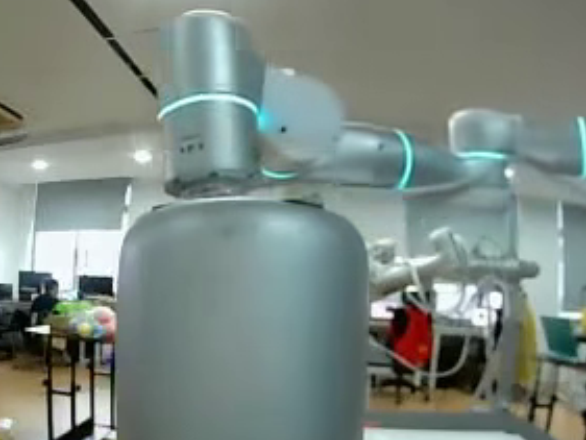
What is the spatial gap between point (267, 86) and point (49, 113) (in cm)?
398.8

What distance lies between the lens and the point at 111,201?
5316 millimetres

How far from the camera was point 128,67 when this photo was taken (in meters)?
3.05

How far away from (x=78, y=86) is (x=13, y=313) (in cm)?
270.3

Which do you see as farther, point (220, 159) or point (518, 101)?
point (518, 101)

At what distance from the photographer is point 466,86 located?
3.21 meters

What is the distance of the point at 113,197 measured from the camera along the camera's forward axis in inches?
209.69

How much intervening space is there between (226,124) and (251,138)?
2.9 centimetres

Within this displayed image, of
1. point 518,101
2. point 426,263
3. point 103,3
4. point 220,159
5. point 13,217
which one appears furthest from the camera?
point 13,217

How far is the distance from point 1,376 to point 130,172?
9.472 ft

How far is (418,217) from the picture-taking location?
16.140 ft

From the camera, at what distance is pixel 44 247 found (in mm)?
5191

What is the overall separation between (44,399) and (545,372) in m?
3.88

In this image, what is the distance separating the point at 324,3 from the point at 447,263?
1690mm

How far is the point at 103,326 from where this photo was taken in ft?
6.62

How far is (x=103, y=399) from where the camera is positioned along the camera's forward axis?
3.08 meters

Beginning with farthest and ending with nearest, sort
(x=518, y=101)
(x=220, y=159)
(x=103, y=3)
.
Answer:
1. (x=518, y=101)
2. (x=103, y=3)
3. (x=220, y=159)

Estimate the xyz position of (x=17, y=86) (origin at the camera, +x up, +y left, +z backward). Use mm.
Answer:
(1217, 2207, -3042)

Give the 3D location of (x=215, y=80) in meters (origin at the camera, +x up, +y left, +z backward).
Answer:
(0.132, 0.068, -0.392)

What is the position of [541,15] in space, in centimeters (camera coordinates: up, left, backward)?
(129.4, -150.1, -216.3)

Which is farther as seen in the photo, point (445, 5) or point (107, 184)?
point (107, 184)

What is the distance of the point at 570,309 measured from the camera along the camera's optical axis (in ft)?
15.63

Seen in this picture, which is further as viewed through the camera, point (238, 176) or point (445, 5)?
point (445, 5)
